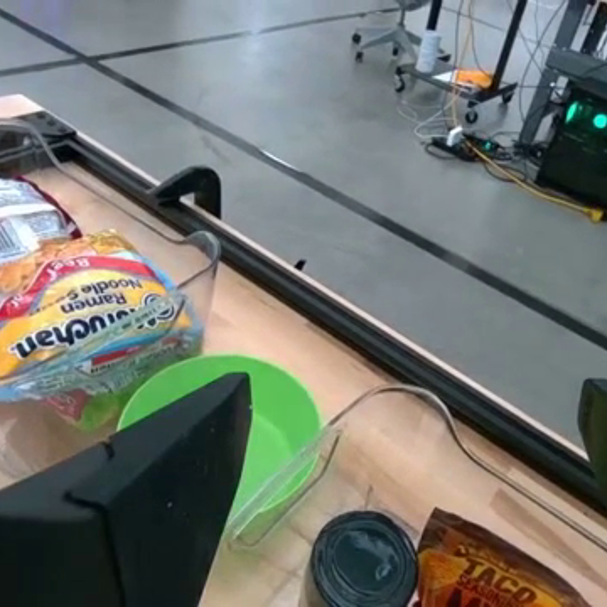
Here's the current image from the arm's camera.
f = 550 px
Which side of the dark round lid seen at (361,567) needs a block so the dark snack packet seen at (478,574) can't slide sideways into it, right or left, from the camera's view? right
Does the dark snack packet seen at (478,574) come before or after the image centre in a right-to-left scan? before
